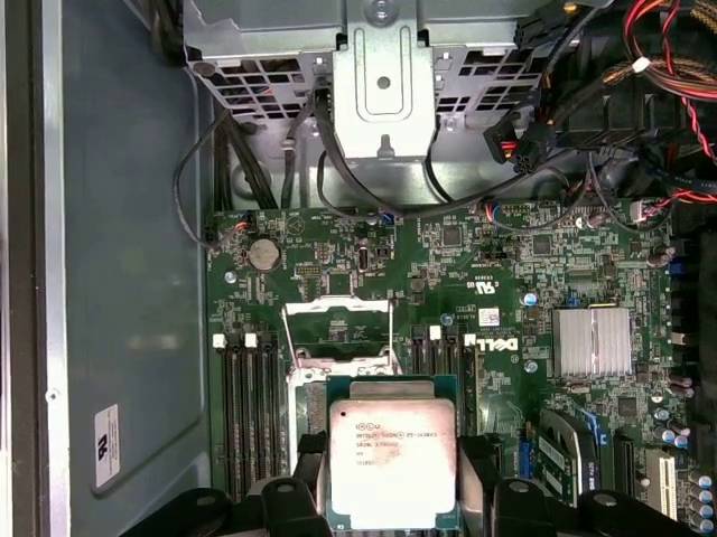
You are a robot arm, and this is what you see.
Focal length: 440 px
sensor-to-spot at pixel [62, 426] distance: 14.5 cm.
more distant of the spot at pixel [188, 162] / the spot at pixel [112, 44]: The spot at pixel [188, 162].
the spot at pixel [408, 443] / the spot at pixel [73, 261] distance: 13.1 cm.
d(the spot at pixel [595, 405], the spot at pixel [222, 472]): 24.8 cm.
